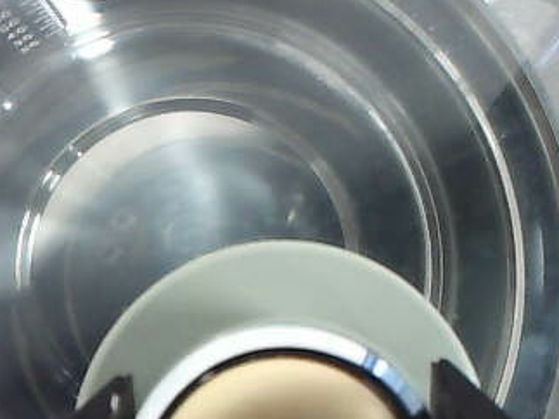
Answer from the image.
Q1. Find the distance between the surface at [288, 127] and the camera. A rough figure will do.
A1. 30 centimeters.

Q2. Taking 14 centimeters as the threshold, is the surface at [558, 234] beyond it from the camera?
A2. Yes.

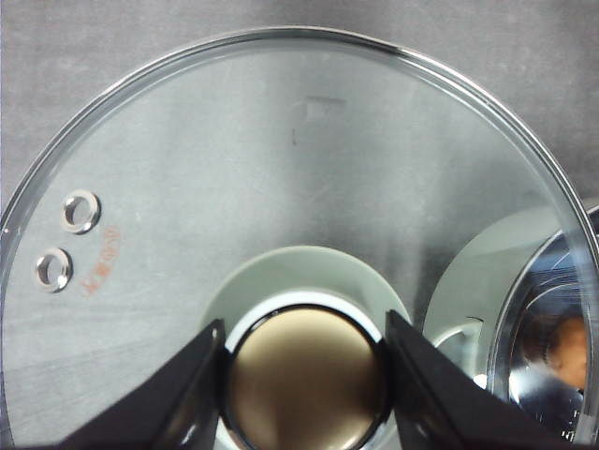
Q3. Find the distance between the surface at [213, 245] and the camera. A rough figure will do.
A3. 38 centimeters.

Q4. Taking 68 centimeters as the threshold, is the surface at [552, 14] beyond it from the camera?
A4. No.

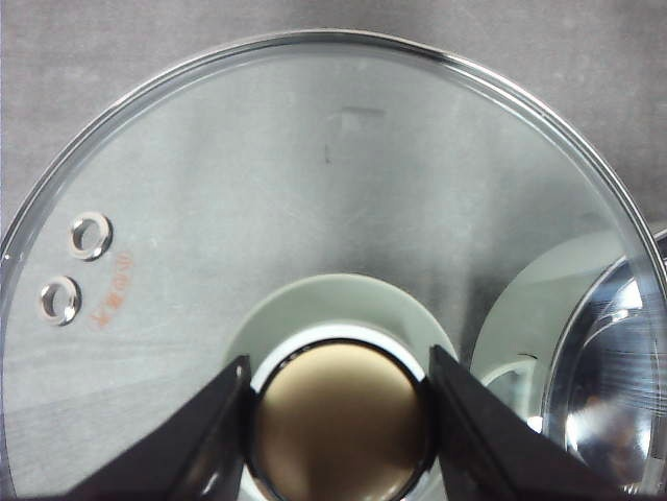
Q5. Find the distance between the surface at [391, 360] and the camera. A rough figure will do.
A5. 10 centimeters.

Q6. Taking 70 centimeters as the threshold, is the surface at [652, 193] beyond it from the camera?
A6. No.

